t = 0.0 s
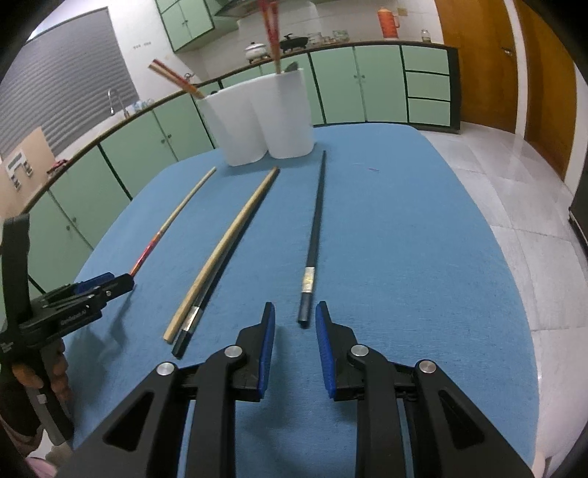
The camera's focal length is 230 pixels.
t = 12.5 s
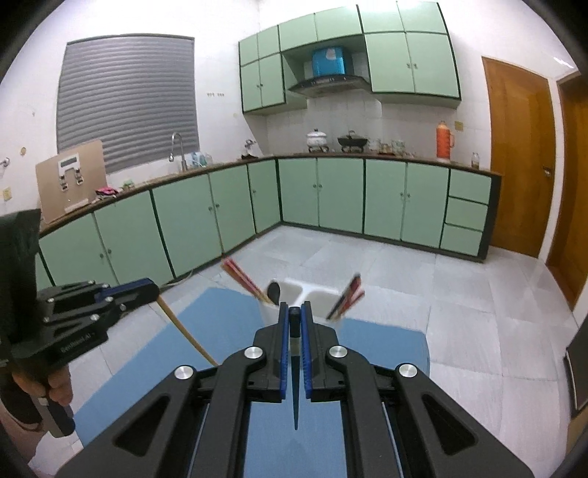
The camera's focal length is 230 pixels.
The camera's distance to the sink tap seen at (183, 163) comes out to 175.3 cm.
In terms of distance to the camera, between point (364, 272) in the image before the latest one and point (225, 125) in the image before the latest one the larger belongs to point (225, 125) in the image before the latest one.
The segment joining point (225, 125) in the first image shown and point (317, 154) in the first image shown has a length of 13.5 cm.
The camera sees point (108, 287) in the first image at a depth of 15.5 cm.
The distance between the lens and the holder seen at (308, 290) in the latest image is 39.1 cm.
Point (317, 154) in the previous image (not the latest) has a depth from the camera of 28.8 cm.
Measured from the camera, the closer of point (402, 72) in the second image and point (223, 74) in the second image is point (402, 72) in the second image.
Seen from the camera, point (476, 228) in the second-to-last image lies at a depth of 14.0 cm.
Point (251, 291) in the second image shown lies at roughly 35.2 cm from the camera.
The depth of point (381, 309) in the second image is 120.8 cm.
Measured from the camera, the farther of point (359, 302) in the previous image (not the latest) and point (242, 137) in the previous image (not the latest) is point (242, 137) in the previous image (not the latest).
